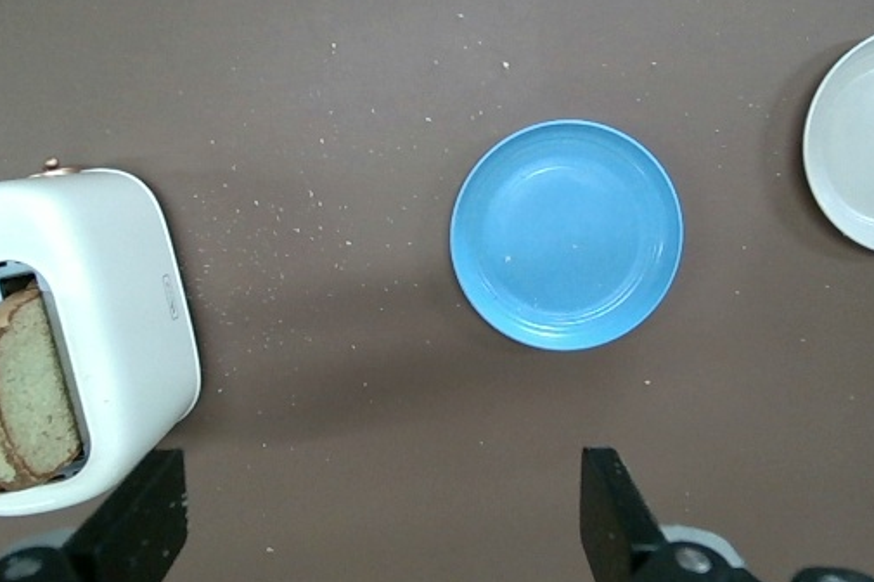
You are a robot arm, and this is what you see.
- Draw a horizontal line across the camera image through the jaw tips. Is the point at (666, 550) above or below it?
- Below.
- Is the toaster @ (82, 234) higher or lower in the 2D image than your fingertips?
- Higher.
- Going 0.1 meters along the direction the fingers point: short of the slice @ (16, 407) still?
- Yes.
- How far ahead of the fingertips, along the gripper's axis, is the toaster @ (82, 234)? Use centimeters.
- 28.1 centimeters.
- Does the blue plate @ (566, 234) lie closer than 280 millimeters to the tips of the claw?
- No.
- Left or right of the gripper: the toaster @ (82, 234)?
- Left.
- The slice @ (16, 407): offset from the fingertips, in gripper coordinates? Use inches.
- 8.9 inches left; 2.8 inches down; 8.3 inches forward.
